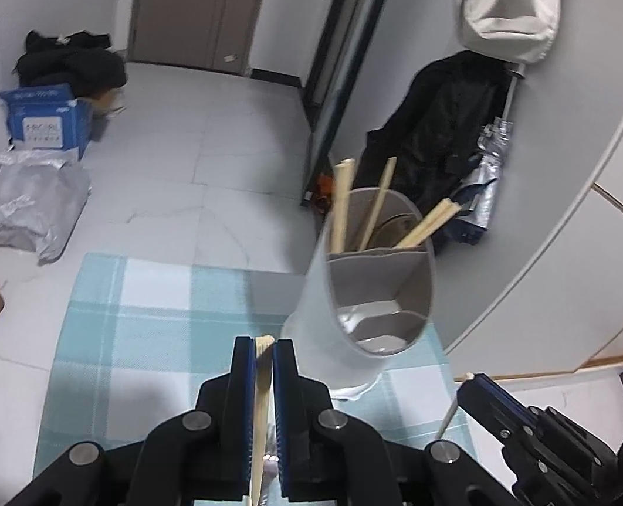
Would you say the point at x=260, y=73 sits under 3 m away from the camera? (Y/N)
Y
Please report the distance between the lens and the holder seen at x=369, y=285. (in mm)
It's roughly 319 mm from the lens.
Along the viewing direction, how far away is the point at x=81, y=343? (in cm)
About 28.7 cm from the camera.
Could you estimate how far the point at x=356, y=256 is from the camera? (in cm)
Estimated at 28.2 cm.
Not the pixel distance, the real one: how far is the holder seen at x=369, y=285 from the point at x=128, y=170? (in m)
They're about 1.153 m apart.
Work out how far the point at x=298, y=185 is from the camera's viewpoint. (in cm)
It's about 142.3 cm away.
